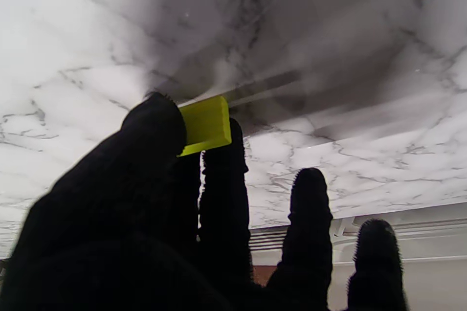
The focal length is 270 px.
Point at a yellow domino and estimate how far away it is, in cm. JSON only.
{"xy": [207, 125], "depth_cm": 10.9}
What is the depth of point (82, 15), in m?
0.069
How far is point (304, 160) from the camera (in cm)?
18.2
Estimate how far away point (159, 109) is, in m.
0.089
